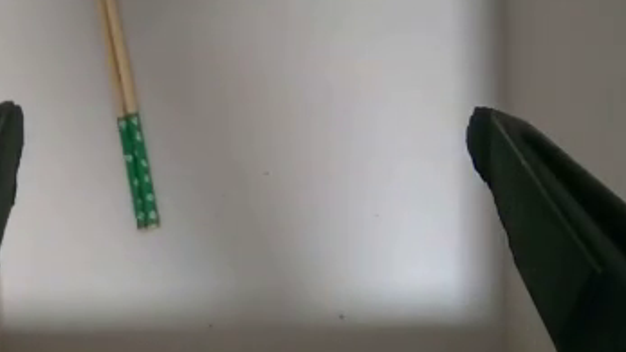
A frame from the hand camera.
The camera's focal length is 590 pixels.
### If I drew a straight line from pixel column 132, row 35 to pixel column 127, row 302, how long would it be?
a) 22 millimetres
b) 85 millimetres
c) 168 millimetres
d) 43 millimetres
c

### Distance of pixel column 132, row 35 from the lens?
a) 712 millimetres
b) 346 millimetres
b

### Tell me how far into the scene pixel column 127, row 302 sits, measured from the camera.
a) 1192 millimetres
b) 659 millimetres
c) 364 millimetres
c

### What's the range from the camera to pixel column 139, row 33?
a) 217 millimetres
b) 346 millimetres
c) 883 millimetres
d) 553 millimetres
b

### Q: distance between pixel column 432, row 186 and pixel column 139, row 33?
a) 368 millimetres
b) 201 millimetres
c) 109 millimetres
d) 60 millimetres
b

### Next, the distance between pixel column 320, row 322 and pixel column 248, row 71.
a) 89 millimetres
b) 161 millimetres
b

